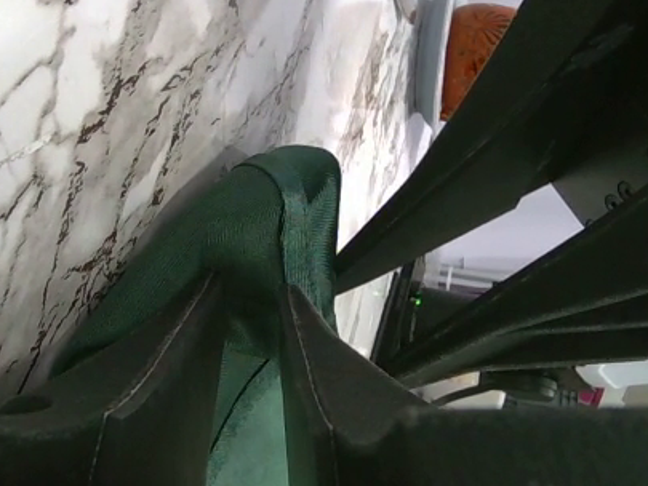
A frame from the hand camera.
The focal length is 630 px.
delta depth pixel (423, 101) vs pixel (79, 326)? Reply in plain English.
13.8 in.
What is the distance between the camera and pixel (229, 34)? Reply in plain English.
Roughly 5.9 in from the viewpoint.
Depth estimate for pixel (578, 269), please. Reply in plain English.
About 5.4 in.
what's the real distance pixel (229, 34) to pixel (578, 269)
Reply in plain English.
The distance is about 3.7 in.
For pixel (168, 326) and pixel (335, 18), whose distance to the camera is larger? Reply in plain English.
The more distant is pixel (335, 18).
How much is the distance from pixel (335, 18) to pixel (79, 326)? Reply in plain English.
6.6 in
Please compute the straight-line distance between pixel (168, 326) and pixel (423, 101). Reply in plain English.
Just about 15.0 in.
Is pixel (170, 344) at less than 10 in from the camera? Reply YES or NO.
YES
